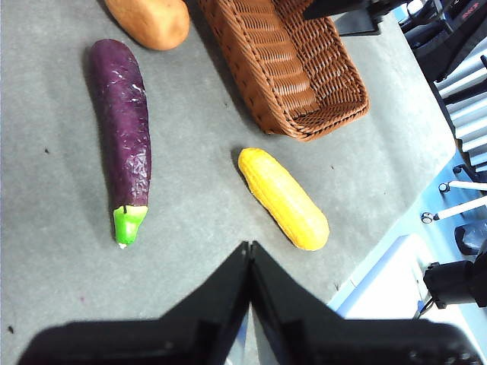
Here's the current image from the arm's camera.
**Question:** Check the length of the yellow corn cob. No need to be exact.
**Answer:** about 132 millimeters

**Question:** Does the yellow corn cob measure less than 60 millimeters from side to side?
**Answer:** yes

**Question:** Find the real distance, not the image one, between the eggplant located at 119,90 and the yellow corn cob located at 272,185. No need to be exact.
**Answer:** about 166 millimeters

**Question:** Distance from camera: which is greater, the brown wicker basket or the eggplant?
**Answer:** the brown wicker basket

